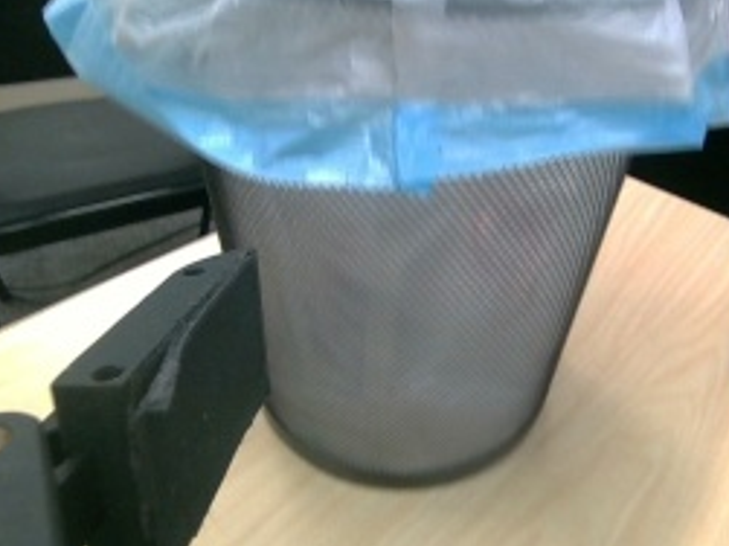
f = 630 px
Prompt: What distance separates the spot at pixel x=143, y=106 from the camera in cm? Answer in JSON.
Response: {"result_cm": 20.0}

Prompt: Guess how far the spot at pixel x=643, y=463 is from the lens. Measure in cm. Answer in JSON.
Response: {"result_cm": 35.8}

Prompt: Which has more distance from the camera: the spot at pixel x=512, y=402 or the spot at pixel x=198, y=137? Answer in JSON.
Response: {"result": "spot at pixel x=512, y=402"}

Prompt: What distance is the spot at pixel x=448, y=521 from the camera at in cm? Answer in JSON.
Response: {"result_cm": 33.2}

